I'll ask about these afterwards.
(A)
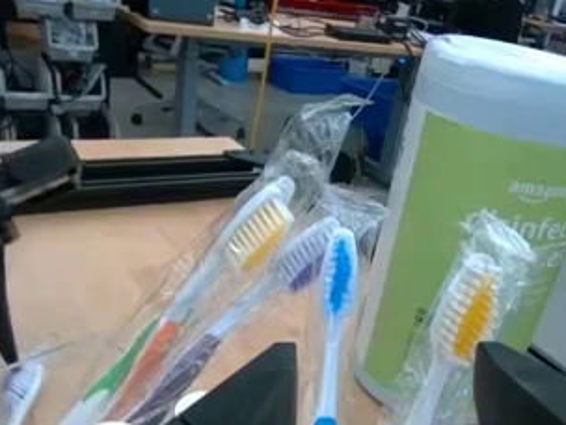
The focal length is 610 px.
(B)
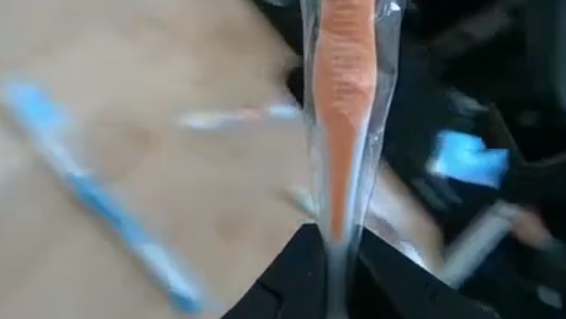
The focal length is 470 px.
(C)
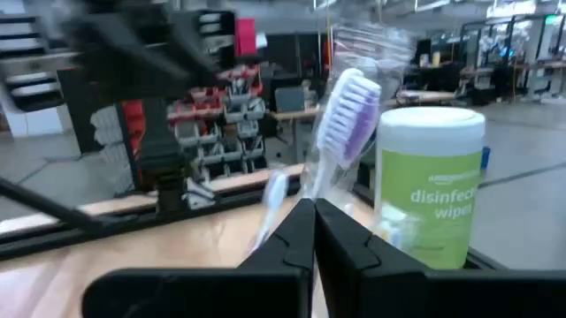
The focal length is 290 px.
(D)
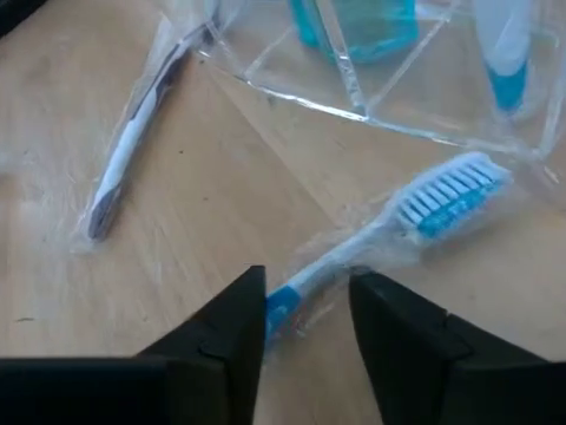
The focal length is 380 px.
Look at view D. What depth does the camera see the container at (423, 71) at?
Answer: 5.4 inches
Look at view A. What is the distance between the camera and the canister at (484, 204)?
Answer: 11.6 inches
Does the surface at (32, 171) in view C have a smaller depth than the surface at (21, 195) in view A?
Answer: no
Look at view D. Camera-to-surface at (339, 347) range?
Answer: 4.1 inches
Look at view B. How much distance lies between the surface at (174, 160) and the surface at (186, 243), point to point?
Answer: 2.7 inches
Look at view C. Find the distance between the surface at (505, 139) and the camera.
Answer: 149.0 inches
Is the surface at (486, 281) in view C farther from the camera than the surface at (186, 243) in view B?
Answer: no
